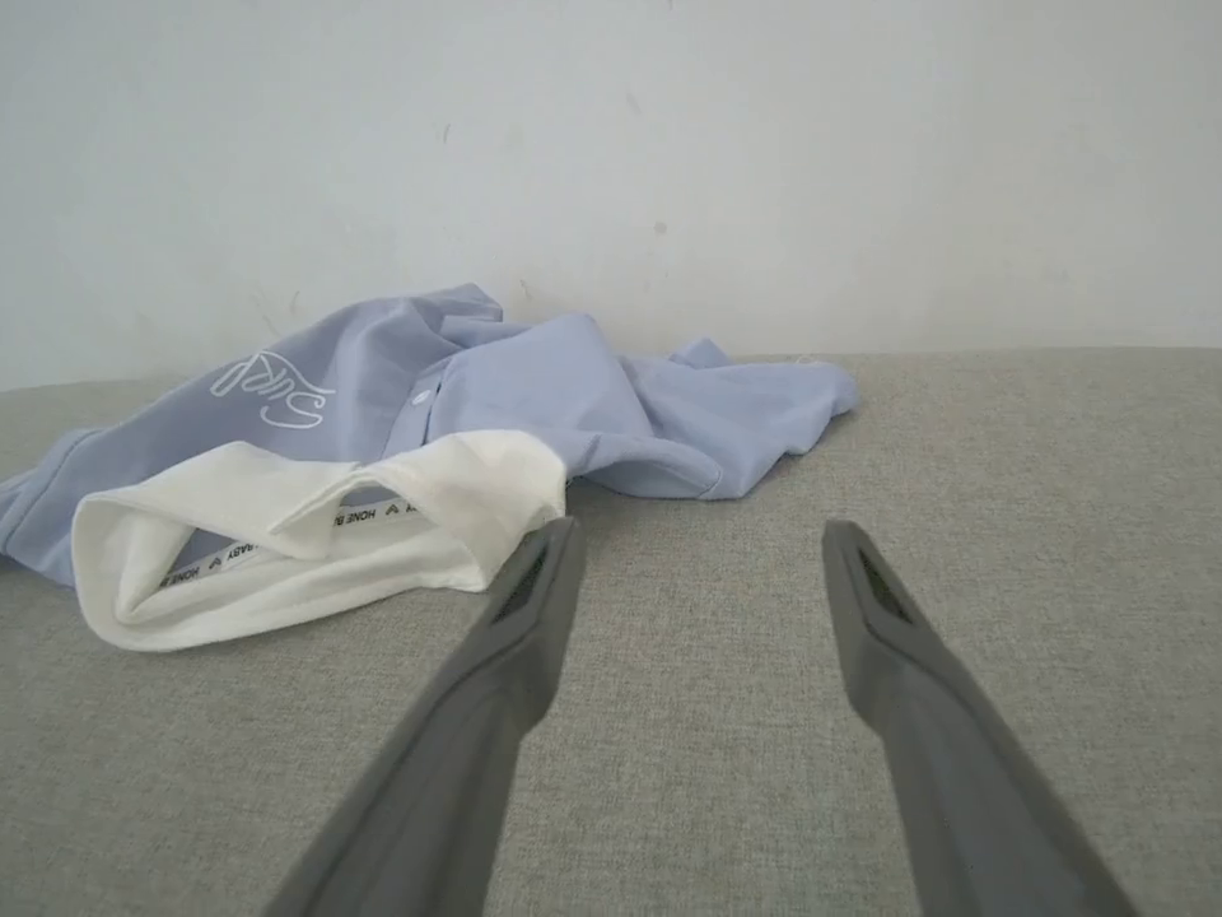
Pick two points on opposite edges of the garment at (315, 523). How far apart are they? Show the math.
Physical size ≈ 18.8 cm
Endpoints: (74, 571), (564, 475)
Size in pixels = √((564 - 74)² + (571 - 475)²) = 499 px
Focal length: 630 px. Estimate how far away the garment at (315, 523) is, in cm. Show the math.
Depth = focal length · physical size / size in pixels = 630 · 18.8 / 499 = 23.7 cm
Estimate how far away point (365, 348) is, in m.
0.351
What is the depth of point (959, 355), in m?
0.401
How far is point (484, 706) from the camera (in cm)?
7.3
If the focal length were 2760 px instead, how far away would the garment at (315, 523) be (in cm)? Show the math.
Depth = focal length · physical size / size in pixels = 2760 · 18.8 / 499 = 104.0 cm
